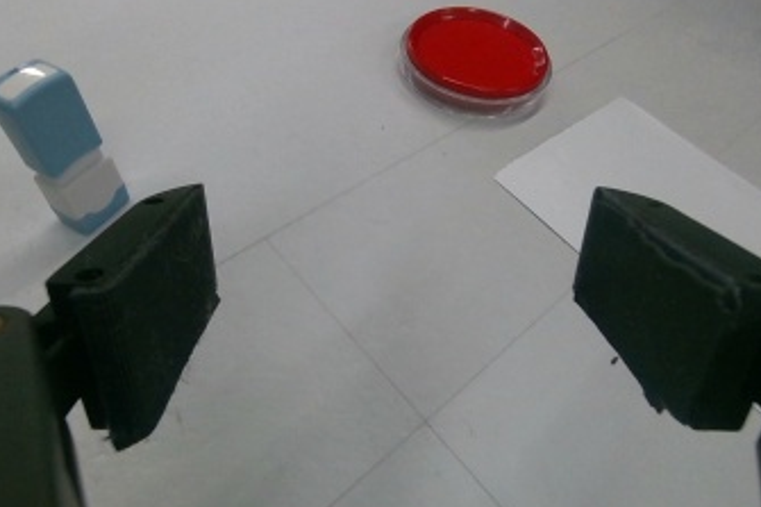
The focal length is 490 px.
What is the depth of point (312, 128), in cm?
23.2
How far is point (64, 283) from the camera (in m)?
0.07
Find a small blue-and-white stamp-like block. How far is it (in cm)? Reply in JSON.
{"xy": [32, 98], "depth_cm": 14.6}
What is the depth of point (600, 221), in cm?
9.7
